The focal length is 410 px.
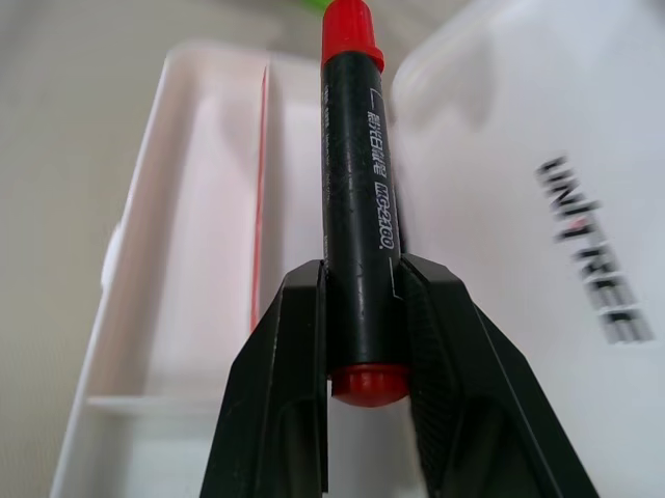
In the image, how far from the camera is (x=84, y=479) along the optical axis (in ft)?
0.331

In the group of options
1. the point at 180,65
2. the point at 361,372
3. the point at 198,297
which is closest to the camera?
the point at 361,372

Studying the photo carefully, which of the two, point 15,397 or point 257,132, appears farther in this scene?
point 257,132

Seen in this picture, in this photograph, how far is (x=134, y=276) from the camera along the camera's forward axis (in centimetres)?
13.0

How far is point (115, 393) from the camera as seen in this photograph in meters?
0.111

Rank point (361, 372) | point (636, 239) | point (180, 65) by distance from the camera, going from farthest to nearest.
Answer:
point (180, 65) → point (636, 239) → point (361, 372)

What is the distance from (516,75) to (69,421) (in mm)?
171

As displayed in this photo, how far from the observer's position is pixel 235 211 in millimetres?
145

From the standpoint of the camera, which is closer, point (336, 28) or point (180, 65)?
point (336, 28)

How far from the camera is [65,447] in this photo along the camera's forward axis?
0.342ft

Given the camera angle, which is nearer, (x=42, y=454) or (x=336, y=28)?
(x=42, y=454)

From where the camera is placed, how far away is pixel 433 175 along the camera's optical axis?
151mm

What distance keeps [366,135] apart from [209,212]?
0.212 ft

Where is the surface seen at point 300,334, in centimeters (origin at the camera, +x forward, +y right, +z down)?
(6.7, -0.4, 1.4)

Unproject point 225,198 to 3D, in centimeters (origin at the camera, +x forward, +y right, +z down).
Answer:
(14.7, -3.6, -1.8)

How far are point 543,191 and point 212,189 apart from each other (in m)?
0.108

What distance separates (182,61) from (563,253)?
0.154m

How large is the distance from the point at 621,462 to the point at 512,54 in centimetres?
12.6

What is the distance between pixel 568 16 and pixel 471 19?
0.038m

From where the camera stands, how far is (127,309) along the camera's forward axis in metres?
0.124

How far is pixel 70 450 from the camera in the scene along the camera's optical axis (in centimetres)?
10.4

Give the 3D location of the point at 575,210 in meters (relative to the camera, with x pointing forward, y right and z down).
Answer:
(0.112, 0.068, -0.010)

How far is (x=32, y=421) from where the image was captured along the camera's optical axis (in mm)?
106
